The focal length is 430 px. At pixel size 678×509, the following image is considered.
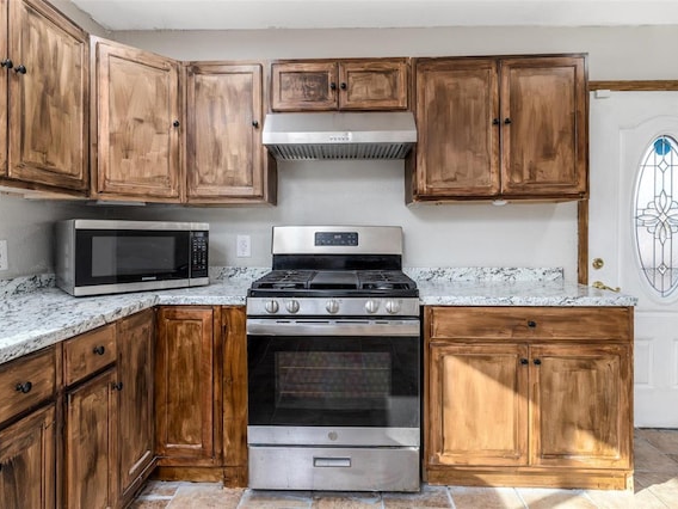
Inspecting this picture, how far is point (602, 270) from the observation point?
259 cm

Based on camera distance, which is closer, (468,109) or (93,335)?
(93,335)

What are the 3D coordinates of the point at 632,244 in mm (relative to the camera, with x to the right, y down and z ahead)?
(1759, -61, 2588)

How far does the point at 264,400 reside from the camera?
1935 millimetres

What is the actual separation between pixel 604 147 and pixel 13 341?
117 inches

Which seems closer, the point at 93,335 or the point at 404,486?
the point at 93,335

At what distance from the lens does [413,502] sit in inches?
75.8

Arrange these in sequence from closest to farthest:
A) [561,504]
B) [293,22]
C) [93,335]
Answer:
[93,335] → [561,504] → [293,22]

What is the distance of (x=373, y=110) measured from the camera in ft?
7.35

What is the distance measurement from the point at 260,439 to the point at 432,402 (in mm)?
807

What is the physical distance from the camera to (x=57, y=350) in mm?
1309

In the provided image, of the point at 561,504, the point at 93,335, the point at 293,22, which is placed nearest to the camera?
the point at 93,335

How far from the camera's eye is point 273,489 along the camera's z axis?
195cm

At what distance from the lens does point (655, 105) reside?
2.56m

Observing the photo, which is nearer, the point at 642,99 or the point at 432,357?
the point at 432,357

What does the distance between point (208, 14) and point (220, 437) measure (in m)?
2.28

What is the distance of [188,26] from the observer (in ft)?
8.41

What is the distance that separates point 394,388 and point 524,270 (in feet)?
3.90

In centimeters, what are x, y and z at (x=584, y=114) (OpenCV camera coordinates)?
(124, -71, 217)

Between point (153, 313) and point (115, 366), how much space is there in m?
0.34

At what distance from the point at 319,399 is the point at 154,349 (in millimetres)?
795

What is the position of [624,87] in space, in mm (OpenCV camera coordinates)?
(1687, -983, 2544)

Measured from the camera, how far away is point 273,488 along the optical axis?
6.40ft
